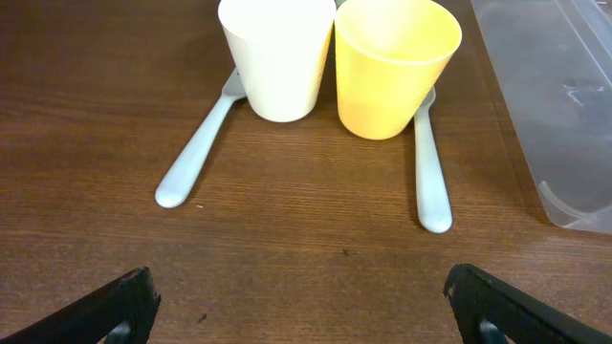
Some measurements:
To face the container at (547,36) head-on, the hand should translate 25.2cm to the right and 5.9cm up.
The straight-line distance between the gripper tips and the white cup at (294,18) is 19.0cm.
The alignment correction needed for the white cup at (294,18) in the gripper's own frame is 0.9cm to the left and 7.4cm up.
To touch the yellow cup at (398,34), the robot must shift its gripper 6.6cm to the right, 6.4cm up and 17.4cm forward.
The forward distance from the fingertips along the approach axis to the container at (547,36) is 28.2cm.
